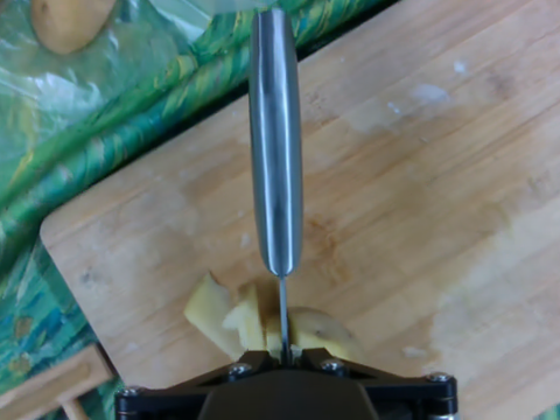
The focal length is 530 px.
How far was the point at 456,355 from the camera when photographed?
28.4 cm

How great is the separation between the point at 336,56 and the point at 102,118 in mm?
138

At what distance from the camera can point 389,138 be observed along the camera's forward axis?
288 mm

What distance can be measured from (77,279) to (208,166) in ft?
0.315

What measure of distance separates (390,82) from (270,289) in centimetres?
13.1

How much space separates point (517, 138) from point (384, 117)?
72mm

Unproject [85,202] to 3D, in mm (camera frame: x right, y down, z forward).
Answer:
(-108, -4, 296)

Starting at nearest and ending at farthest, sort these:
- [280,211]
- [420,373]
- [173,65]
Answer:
[280,211] → [420,373] → [173,65]

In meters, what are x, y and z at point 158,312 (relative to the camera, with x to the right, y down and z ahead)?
(-0.067, 0.056, 0.292)

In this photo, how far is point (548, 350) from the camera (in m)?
0.282

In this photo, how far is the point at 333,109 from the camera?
0.290 metres

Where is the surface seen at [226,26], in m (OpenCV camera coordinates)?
(-0.030, -0.105, 0.303)

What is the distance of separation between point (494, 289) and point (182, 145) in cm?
18.7

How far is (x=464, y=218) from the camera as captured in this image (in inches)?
11.23

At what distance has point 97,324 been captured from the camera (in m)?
0.294

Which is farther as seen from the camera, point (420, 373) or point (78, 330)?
point (78, 330)

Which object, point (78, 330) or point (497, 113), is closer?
point (497, 113)

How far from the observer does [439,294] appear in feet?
0.935

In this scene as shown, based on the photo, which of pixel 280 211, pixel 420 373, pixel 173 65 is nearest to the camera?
pixel 280 211

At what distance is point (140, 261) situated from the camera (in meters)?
0.294

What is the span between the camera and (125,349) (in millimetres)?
292

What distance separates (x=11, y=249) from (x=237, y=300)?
0.134 m
